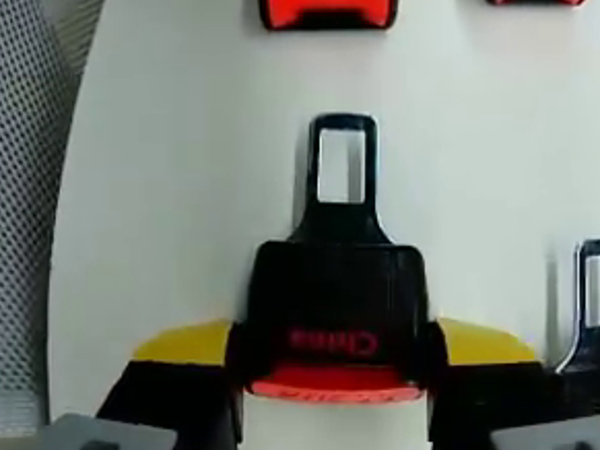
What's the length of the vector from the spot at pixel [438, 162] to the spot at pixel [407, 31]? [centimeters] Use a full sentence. The Euclidean distance from the spot at pixel [438, 162] to the spot at pixel [407, 31] measures 5.3 cm.
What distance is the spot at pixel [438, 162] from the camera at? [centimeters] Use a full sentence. Seen from the camera, the spot at pixel [438, 162] lies at a depth of 14.0 cm.
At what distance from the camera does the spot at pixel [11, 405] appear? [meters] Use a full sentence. The spot at pixel [11, 405] is at a depth of 0.132 m.
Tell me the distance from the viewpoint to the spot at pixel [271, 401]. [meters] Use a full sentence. The distance between the lens and the spot at pixel [271, 401] is 0.128 m.
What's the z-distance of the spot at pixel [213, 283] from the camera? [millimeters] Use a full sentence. Measured from the camera, the spot at pixel [213, 283] is 136 mm away.
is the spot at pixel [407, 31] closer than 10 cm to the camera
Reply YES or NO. NO
